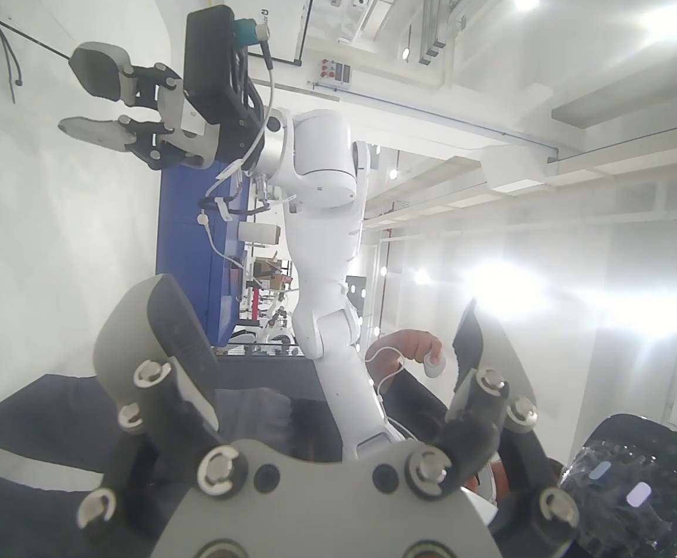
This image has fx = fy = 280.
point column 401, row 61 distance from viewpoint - 417 cm
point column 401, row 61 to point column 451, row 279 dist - 411 cm
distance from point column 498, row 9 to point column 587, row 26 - 120 cm
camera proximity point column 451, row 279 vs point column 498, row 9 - Point column 498, row 9
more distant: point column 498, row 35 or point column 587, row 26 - Point column 498, row 35
